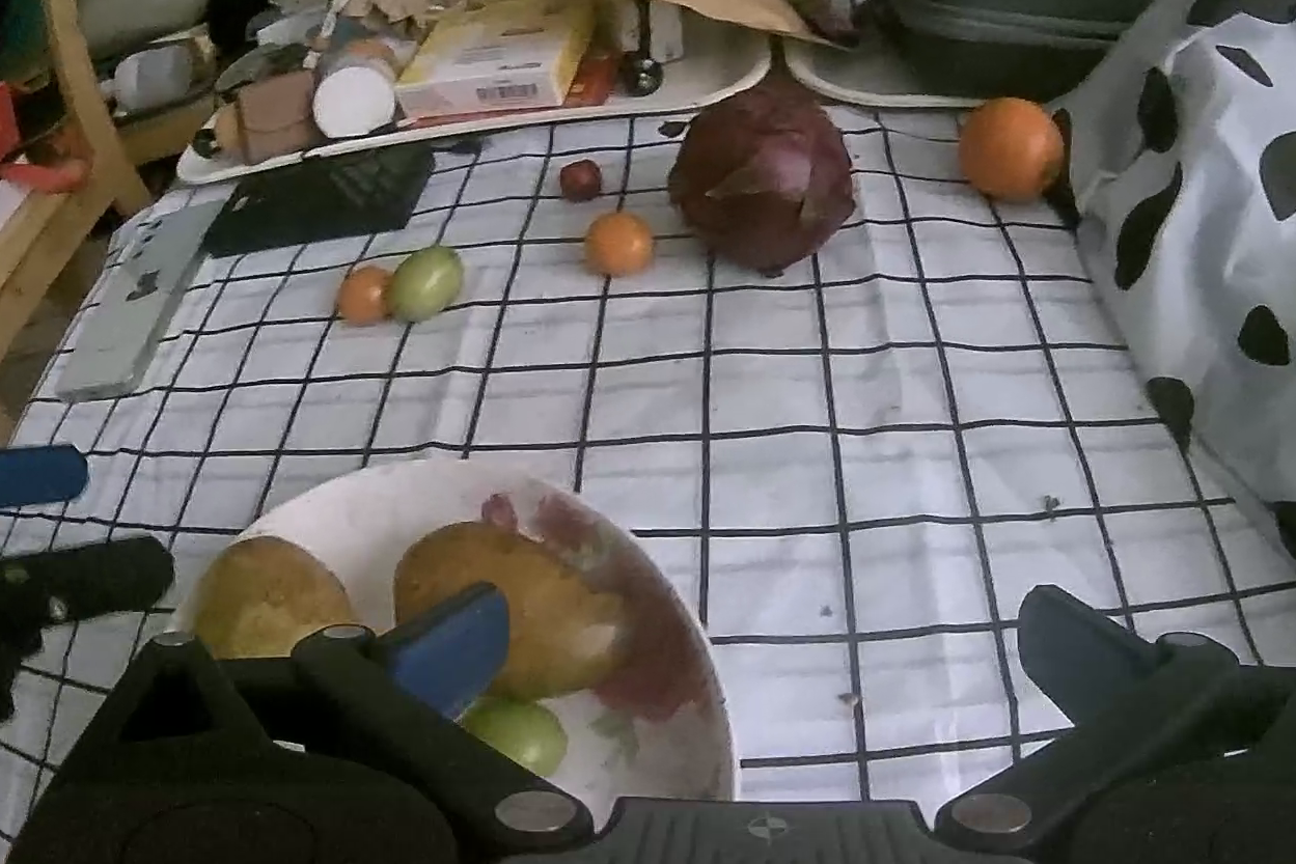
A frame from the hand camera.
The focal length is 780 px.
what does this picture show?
a gripper's view of a checked tablecloth with scattered produce, a floral plate and some clutter at the back.
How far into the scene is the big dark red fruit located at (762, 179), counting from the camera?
29.1 cm
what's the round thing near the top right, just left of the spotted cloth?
an orange fruit
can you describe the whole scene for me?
a table with a white cloth and black grid lines has several small round fruits or vegetables on it, plus a big red onion. a floral plate holding brownish potato-like items and a green one sits at the front, partly behind the gripper's jaws. trays of clutter line the back, and a white cloth with black spots is on the right.
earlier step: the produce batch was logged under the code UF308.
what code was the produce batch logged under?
the batch was logged under UF308.
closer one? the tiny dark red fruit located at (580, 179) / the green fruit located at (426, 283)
The green fruit
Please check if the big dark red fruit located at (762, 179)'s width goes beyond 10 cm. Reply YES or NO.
NO
